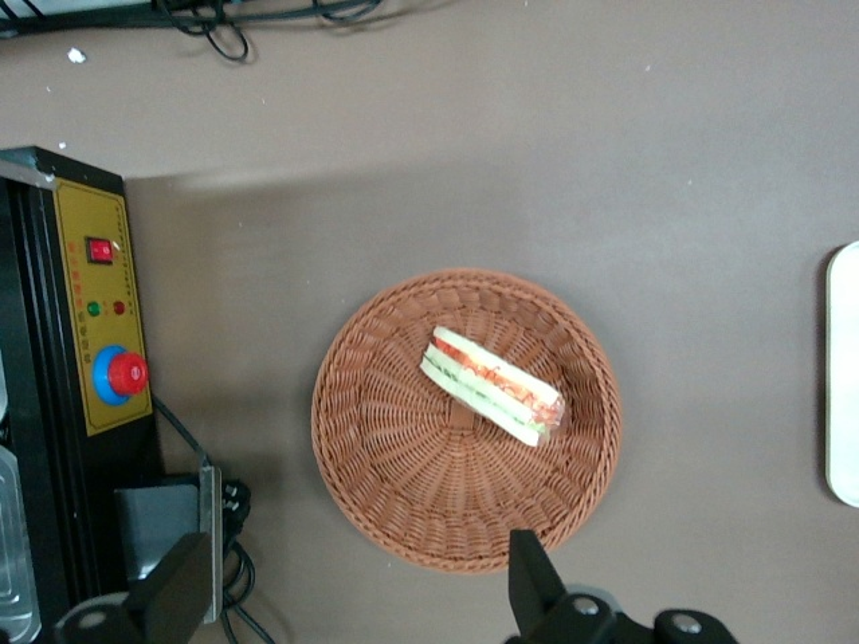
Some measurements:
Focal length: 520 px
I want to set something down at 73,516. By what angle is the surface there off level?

76°

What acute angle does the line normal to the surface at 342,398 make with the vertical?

60°

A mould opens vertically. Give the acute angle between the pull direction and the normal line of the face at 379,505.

56°

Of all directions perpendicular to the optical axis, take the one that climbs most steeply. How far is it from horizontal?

5°

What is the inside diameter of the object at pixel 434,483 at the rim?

11 inches

